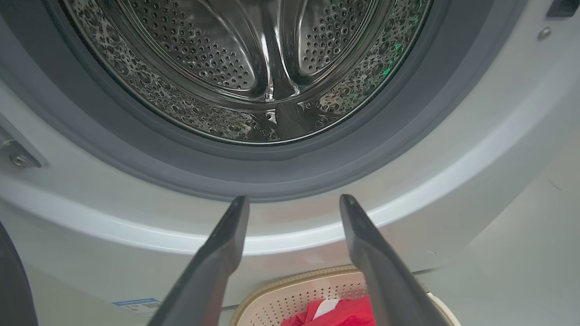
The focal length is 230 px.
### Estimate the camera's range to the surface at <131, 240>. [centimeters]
The camera is 23.4 cm from the surface at <131, 240>.

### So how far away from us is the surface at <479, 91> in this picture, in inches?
7.4 in from the camera.

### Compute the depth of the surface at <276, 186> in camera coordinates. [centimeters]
Maybe 24.1 cm.

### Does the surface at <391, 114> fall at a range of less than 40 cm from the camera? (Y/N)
Y

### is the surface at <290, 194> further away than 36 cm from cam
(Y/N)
N

